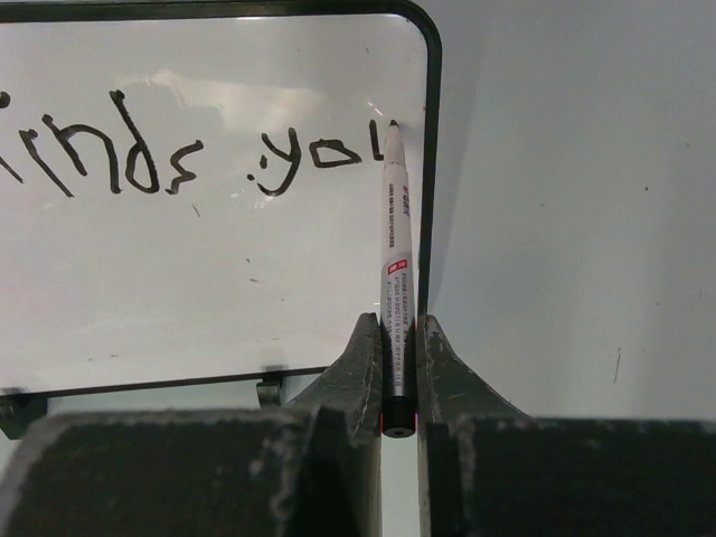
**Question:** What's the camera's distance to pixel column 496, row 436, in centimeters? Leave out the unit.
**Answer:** 3.3

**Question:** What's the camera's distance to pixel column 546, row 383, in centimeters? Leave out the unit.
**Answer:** 31.4

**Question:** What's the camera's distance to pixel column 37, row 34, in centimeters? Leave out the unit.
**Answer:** 18.0

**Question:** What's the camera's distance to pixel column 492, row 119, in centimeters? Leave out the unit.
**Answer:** 34.4

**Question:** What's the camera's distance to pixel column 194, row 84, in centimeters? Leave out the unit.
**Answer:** 19.4

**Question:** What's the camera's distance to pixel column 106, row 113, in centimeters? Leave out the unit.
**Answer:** 19.9

